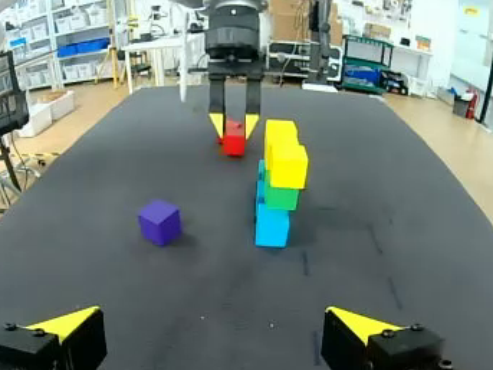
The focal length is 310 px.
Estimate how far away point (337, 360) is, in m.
0.090
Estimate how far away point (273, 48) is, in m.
3.508
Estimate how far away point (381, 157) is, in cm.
45.0
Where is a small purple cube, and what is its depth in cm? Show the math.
Location: (160, 216)
Endpoints: (159, 200), (159, 245)
Apparent size = 245 − 200 = 45 px
Real size ≈ 4.4 cm
Distance = focal length × real size ÷ apparent size = 310 × 4.4 ÷ 45 = 30.3 cm
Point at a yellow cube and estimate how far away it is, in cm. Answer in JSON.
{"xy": [288, 166], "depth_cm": 25.6}
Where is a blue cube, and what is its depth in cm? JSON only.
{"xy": [270, 233], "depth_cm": 28.7}
